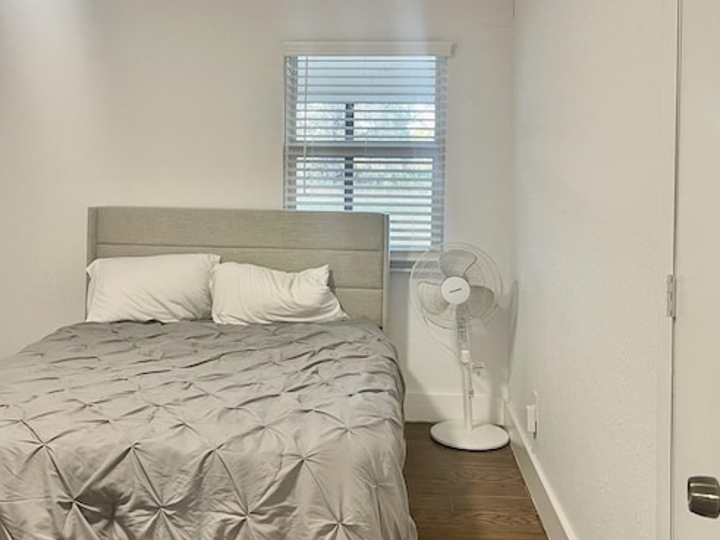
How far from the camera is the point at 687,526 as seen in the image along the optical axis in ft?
4.51

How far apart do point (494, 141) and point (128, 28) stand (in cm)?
214

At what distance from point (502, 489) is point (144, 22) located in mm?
3116

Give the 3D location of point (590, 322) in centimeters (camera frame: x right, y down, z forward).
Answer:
(71, 16, 221)

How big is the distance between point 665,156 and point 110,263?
2.93 meters

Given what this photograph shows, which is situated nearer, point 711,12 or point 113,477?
point 711,12

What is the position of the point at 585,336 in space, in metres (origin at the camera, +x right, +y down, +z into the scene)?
(0.71, 0.21, 2.26)

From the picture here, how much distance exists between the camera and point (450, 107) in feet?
13.1

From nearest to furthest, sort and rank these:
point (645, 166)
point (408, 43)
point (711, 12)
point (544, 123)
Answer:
point (711, 12), point (645, 166), point (544, 123), point (408, 43)

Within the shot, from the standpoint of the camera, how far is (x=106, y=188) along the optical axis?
4.08 m

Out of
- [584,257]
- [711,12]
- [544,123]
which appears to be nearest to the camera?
[711,12]

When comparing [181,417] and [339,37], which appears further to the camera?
[339,37]

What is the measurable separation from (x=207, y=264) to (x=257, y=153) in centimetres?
73

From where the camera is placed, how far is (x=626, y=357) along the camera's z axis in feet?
6.02

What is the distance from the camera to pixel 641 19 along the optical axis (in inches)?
69.7

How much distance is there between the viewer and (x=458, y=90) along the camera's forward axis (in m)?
3.98

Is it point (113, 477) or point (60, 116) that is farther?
point (60, 116)

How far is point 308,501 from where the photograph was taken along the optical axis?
1736 millimetres

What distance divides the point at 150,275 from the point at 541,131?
2.00 meters

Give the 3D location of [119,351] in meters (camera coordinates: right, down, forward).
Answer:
(-0.98, 0.33, 2.87)

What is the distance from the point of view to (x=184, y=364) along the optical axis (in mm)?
2641

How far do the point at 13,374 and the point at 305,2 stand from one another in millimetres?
2568

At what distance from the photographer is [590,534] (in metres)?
2.17
